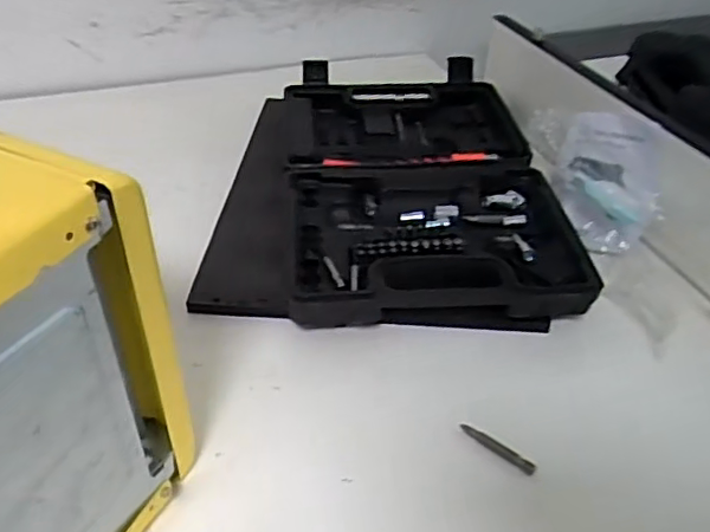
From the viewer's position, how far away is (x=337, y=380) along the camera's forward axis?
445 millimetres

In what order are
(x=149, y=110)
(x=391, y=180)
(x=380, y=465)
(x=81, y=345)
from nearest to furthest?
(x=81, y=345)
(x=380, y=465)
(x=391, y=180)
(x=149, y=110)

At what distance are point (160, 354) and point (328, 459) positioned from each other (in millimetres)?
122

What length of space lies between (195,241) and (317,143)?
15.5 centimetres

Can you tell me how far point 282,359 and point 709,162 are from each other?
0.324 metres

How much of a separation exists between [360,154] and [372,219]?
8.5cm

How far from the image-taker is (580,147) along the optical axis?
0.606 metres

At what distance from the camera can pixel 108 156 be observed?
2.171ft

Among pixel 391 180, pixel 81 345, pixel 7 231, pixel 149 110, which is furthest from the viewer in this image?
pixel 149 110

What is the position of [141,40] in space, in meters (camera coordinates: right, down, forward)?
(-0.232, -0.245, 0.769)

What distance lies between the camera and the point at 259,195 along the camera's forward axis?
23.06 inches

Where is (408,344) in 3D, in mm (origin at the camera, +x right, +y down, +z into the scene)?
(36, 53, 476)

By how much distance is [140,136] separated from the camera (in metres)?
0.694

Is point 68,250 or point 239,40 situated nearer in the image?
point 68,250

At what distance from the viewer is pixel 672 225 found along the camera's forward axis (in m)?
0.525

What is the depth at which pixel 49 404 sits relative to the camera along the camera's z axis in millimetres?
270

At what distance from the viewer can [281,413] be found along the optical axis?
1.383 ft

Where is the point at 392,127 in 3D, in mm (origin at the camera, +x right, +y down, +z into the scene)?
(35, -132, 673)

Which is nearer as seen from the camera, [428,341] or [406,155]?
[428,341]

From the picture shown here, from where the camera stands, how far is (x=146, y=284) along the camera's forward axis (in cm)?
30.4

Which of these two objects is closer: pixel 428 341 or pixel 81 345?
pixel 81 345

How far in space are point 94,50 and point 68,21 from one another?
0.119ft

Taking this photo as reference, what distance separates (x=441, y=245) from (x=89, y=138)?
0.389m
